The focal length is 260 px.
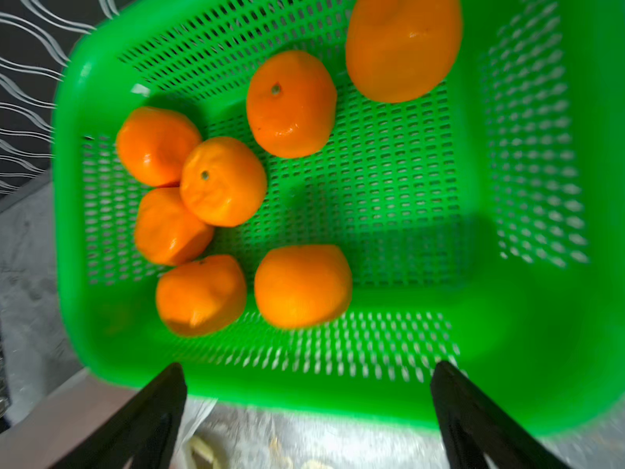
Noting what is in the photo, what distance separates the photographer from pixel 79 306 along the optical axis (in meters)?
0.23

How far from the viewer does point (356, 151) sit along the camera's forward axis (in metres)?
0.23

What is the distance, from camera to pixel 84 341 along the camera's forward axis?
0.22m

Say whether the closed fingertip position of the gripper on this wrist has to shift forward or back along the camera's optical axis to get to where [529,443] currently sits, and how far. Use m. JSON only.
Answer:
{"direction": "back", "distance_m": 0.034}

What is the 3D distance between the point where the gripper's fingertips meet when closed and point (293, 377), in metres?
0.07

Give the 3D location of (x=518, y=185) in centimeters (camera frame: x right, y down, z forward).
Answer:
(12.5, -2.8, 15.8)

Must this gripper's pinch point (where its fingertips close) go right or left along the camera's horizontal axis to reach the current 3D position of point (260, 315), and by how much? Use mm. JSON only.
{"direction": "left", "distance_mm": 45}

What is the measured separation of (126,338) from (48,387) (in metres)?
0.32

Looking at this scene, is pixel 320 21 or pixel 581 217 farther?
pixel 320 21

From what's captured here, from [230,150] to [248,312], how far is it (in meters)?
0.13

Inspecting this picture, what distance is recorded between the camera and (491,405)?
0.07 metres

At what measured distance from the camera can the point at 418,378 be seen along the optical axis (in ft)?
0.46

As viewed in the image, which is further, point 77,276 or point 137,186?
point 137,186

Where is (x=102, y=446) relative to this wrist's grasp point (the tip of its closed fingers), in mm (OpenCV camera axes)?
(-49, -3, -34)

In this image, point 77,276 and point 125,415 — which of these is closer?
point 125,415

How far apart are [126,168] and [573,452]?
41.1 centimetres

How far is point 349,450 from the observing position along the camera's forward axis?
0.24 metres

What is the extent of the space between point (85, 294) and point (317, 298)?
20.8cm

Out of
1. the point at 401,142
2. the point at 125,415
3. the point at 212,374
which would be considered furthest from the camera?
the point at 401,142

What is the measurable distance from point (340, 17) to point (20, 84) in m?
0.37

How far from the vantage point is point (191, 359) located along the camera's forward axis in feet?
0.61

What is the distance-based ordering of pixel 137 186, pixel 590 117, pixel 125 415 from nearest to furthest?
pixel 125 415
pixel 590 117
pixel 137 186

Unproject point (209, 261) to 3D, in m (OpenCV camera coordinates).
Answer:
(-0.088, 0.021, 0.224)

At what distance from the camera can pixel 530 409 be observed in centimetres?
11.5

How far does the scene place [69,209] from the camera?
22.8cm

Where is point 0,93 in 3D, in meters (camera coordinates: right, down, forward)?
(-0.362, -0.152, 0.298)

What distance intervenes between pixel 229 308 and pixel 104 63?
218 mm
